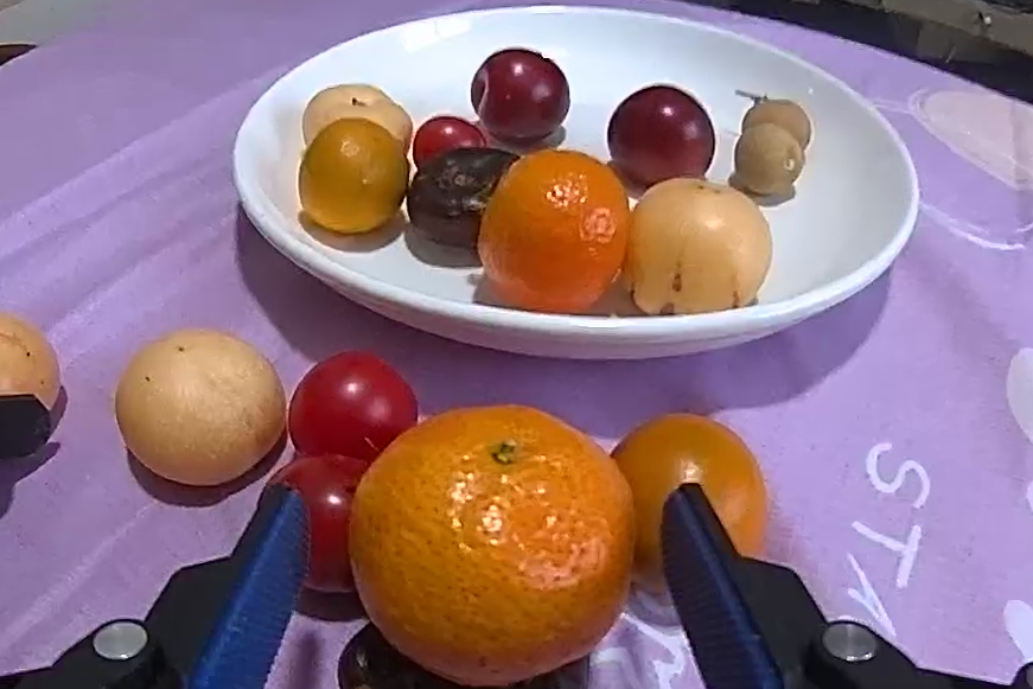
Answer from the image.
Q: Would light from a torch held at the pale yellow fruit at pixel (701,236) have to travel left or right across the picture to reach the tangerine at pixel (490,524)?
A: left
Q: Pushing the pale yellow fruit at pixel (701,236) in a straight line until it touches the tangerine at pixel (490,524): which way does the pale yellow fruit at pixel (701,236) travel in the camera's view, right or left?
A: left
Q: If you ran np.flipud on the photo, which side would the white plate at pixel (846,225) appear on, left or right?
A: right
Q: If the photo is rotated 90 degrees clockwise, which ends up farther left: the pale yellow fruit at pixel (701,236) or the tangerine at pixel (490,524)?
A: the tangerine
